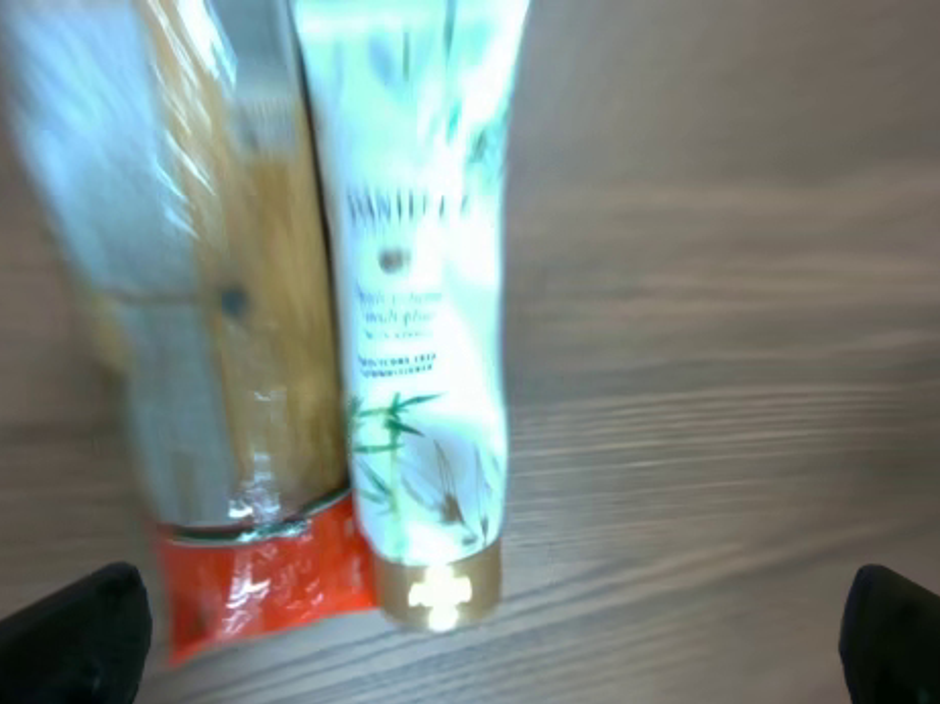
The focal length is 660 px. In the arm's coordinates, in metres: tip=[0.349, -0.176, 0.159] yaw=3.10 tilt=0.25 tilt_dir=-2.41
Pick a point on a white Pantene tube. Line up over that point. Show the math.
White Pantene tube: pixel (412, 60)
Spot straight below the gripper: (414, 365)
Error right in the picture ~ 0.002 m
Error up in the picture ~ 0.092 m
Picture right, in the arm's axes = (cos(yaw), sin(yaw)) = (cos(3.10), sin(3.10)) = (-0.999, 0.042)
Picture up, in the arm's axes = (-sin(yaw), cos(yaw)) = (-0.042, -0.999)
Move = error right * picture right + error up * picture up = 0.002 * (-0.999, 0.042) + 0.092 * (-0.042, -0.999) = (-0.006, -0.092) m
Goal = tip + move = (0.349, -0.176) + (-0.006, -0.092) = (0.343, -0.268) m
Distance to move = sqrt((-0.006)**2 + (-0.092)**2) = 0.092 m
Lined up before the move (within 0.02 m)? 0.092 >= 0.02, so no
